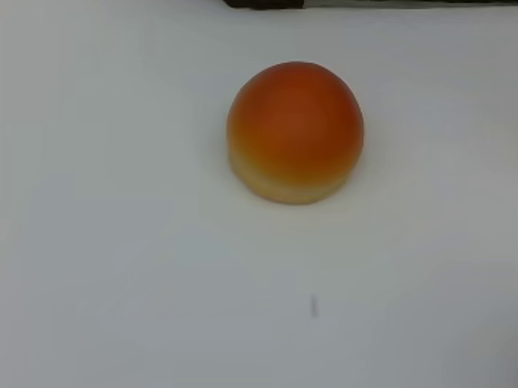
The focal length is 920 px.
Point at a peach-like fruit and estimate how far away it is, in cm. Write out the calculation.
Pixel: (295, 129)
Edges: (294, 61), (294, 203)
Apparent span = 203 − 61 = 142 px
True span ≈ 6.8 cm
Distance = focal length × true span / apparent span = 920 × 6.8 / 142 = 44.1 cm
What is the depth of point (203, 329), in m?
0.413
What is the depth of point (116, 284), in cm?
42.6
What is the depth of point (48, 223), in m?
0.445
